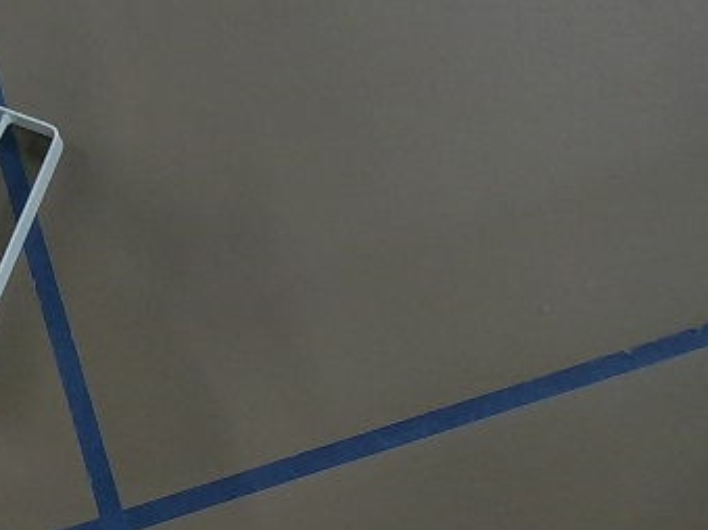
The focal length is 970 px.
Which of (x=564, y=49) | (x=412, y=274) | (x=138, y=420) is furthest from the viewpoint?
(x=564, y=49)

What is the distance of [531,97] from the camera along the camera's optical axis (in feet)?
1.53

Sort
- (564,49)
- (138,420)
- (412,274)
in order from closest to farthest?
(138,420) < (412,274) < (564,49)

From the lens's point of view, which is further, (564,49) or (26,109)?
(564,49)

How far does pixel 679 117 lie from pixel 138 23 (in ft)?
0.83

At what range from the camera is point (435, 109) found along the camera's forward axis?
460mm

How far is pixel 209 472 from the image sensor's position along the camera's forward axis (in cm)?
40.8

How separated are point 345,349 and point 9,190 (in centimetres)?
16.8

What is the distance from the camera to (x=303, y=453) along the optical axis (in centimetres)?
41.4

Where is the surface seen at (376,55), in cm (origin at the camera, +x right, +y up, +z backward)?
(1.0, 9.8, -46.4)

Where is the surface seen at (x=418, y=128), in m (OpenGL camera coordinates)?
(0.029, 0.062, -0.457)

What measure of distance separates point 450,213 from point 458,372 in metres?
0.07

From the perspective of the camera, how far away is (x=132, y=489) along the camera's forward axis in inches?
15.83

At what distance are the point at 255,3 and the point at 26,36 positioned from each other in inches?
4.29

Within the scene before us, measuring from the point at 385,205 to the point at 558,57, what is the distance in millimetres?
109

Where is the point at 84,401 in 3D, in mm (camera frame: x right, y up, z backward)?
(-116, -59, -409)

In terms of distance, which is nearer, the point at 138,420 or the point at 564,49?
the point at 138,420

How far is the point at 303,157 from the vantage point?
44.8 cm

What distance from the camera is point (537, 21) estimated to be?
0.48m

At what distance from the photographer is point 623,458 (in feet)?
1.41

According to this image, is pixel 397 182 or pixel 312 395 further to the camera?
pixel 397 182

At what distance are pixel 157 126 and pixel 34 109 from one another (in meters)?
0.06

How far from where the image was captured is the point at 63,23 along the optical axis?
452mm
